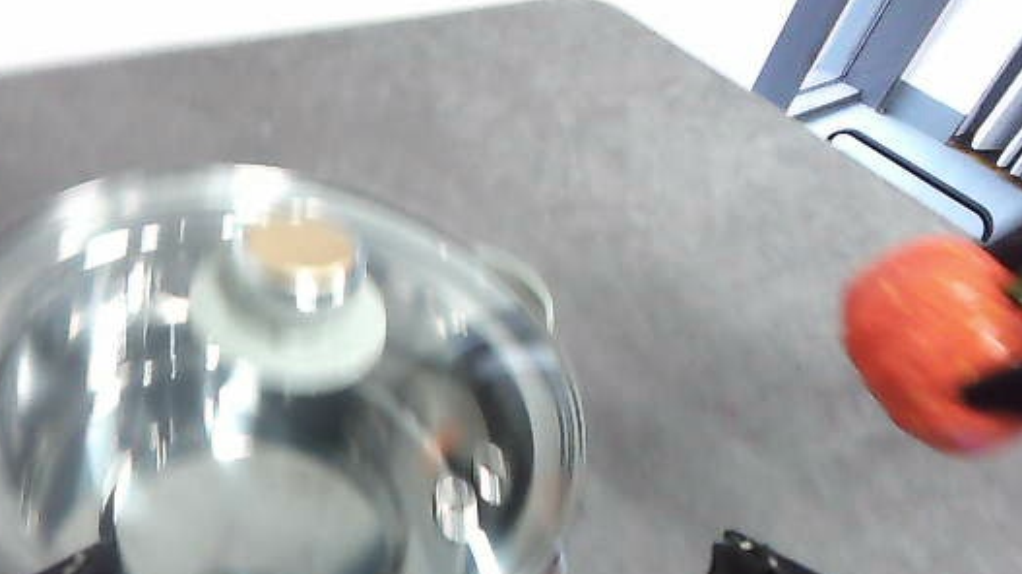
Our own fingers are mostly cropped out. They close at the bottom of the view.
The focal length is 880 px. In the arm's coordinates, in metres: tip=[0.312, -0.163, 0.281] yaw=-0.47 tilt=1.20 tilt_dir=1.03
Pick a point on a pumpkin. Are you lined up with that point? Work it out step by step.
Pumpkin: at (931, 340)
Spot straight below the gripper: below the image
Error right in the image ≈ 0.213 m
Error up in the image ≈ 0.184 m
Image right, in the arm's axes = (cos(yaw), sin(yaw)) = (cos(-0.47), sin(-0.47)) = (0.892, -0.453)
Image up, in the arm's axes = (-sin(yaw), cos(yaw)) = (0.453, 0.892)
Move = error right × image right + error up × image up = 0.213 × (0.892, -0.453) + 0.184 × (0.453, 0.892) = (0.273, 0.068) m
New position = tip + move = (0.312, -0.163) + (0.273, 0.068) = (0.585, -0.095) m
Length of the move = √(0.273² + 0.068²) = 0.281 m
Lined up (within 0.02 m)? 0.281 ≥ 0.02, so no
